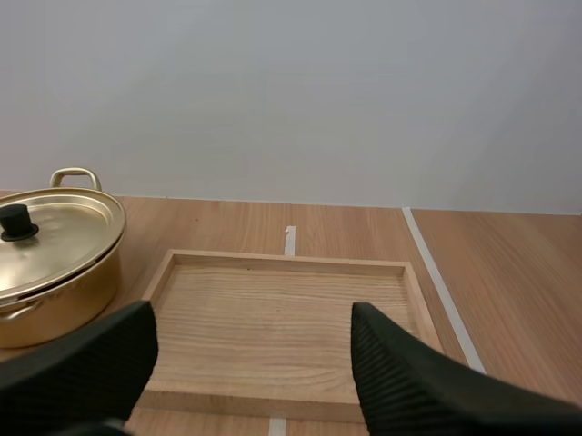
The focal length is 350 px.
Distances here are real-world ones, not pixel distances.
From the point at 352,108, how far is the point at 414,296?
240mm

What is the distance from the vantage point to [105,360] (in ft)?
0.284

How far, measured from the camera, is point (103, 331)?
0.087m

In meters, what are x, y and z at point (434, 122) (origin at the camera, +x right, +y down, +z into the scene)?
(0.179, -0.126, 0.445)

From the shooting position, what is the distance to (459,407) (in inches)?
2.19

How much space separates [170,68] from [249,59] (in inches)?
3.78

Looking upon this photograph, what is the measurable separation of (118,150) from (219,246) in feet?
0.670

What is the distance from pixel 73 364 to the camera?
2.94 inches

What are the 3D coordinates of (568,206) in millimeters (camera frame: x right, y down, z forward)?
(398, -22, 503)

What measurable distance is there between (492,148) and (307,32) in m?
0.281

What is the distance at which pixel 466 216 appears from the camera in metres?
0.498

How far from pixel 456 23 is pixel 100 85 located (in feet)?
1.388

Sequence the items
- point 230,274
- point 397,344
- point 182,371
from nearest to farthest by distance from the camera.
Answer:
point 397,344 → point 182,371 → point 230,274

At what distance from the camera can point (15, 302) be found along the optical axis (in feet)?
0.829

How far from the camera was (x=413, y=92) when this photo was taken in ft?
1.395

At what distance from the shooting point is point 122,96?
439mm

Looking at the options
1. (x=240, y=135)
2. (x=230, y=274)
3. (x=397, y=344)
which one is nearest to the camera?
(x=397, y=344)

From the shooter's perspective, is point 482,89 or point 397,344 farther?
point 482,89

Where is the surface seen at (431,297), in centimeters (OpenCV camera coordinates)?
(14.3, 7.8, 36.3)

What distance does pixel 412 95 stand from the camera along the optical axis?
0.428m

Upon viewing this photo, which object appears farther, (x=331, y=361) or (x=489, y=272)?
(x=489, y=272)

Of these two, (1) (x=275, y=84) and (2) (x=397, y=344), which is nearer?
(2) (x=397, y=344)

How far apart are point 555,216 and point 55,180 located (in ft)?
2.139
